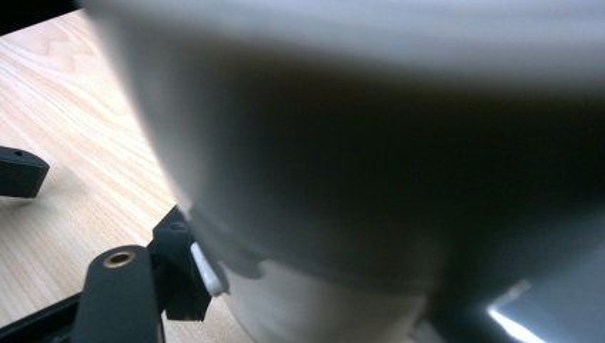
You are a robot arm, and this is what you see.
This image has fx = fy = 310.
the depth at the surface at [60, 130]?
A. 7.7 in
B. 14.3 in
A. 7.7 in
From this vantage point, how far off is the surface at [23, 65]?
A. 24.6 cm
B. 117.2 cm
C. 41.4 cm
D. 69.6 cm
A. 24.6 cm
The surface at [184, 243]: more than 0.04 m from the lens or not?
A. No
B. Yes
B. Yes
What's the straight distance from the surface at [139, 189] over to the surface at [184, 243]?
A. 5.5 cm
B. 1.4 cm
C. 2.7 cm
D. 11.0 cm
D. 11.0 cm
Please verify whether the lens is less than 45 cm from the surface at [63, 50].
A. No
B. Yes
B. Yes
